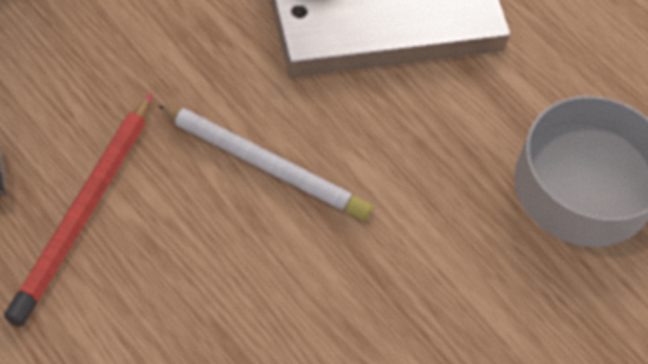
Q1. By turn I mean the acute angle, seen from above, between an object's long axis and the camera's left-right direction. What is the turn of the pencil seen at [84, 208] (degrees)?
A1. 67

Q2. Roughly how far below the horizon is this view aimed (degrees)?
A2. 59

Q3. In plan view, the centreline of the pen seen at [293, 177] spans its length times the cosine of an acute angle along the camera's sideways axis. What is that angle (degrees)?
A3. 28

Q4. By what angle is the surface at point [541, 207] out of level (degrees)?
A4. 89

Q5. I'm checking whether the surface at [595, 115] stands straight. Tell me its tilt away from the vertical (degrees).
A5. 1

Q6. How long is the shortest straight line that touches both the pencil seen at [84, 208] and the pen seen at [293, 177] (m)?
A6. 0.004

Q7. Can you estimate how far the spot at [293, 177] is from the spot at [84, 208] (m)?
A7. 0.101

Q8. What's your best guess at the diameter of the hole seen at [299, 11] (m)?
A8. 0.009

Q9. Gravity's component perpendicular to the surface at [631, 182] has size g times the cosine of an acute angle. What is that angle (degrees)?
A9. 0

